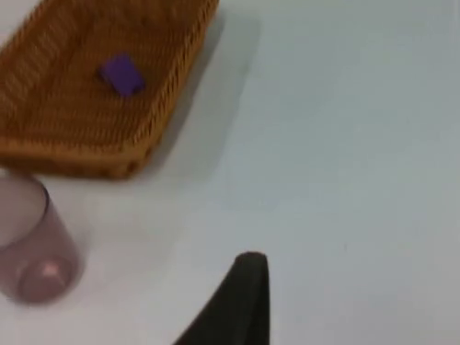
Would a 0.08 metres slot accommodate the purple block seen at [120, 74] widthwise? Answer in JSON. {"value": true}
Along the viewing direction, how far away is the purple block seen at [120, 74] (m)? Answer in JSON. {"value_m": 0.616}
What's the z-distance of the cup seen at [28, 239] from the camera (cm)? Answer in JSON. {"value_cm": 40.5}
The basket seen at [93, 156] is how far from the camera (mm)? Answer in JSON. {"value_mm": 500}
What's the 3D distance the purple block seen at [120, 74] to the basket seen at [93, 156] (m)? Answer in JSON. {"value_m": 0.144}
